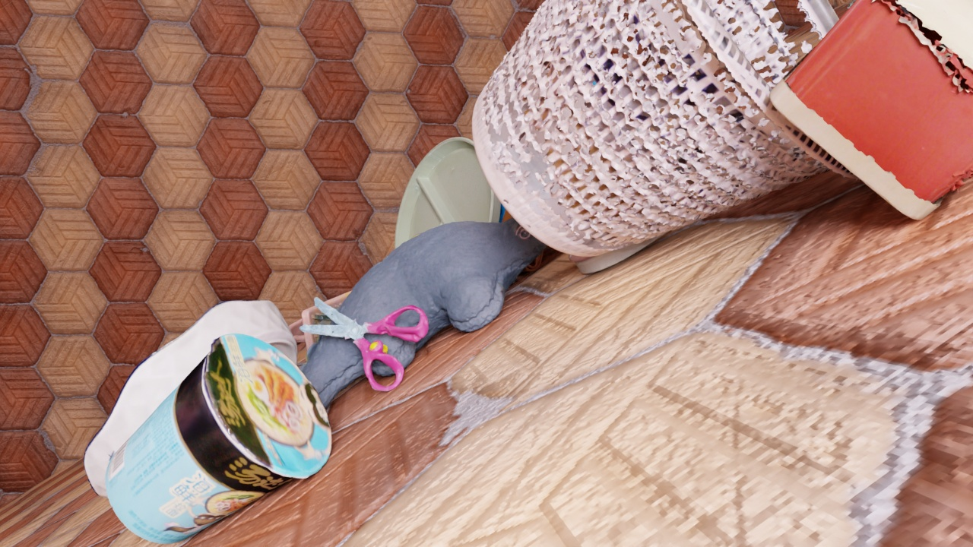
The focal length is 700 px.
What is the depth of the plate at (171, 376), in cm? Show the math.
Opposite edges: (84, 458), (283, 316)
Real span ≈ 21.1 cm
Span in pixels = √((283 − 84)² + (458 − 316)²) = 244 px
Distance from the camera = focal length × real span ÷ span in pixels = 700 × 21.1 ÷ 244 = 60.5 cm
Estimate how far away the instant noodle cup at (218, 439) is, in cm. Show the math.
Opposite edges: (294, 362), (137, 536)
Real span ≈ 15.9 cm
Span in pixels = √((294 − 137)² + (536 − 362)²) = 234 px
Distance from the camera = focal length × real span ÷ span in pixels = 700 × 15.9 ÷ 234 = 47.6 cm
